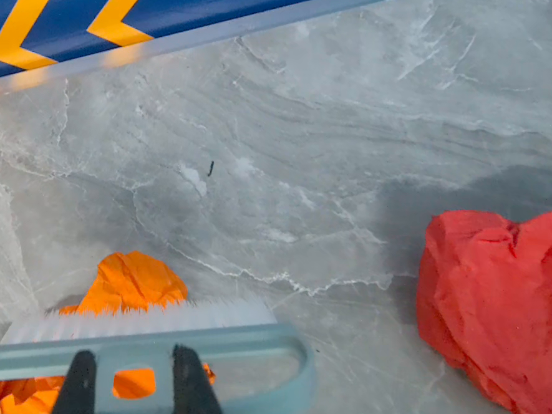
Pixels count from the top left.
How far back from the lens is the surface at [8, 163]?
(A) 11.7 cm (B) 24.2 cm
(B) 24.2 cm
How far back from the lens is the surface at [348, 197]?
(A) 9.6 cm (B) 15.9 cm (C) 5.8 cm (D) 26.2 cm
(D) 26.2 cm
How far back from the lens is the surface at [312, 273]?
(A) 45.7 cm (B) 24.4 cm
(B) 24.4 cm
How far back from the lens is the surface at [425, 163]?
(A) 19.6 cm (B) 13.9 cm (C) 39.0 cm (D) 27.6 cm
(D) 27.6 cm
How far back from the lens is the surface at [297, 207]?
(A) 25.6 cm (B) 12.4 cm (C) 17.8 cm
(A) 25.6 cm
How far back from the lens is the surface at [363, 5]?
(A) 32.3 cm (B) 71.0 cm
(A) 32.3 cm
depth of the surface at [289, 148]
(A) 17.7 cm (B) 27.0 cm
(B) 27.0 cm
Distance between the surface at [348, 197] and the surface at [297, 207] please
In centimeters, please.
2.8 cm
